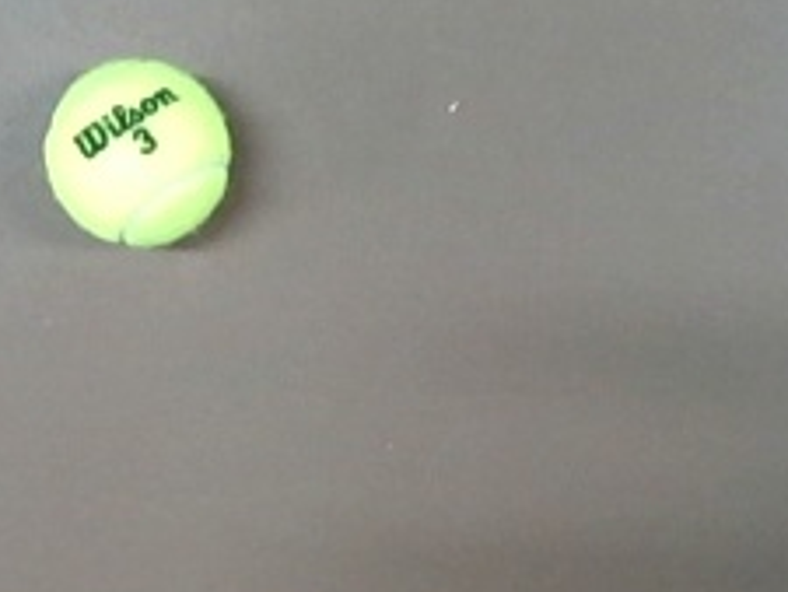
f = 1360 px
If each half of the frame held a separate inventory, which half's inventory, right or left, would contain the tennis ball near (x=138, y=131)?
left
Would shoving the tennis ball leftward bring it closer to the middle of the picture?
no
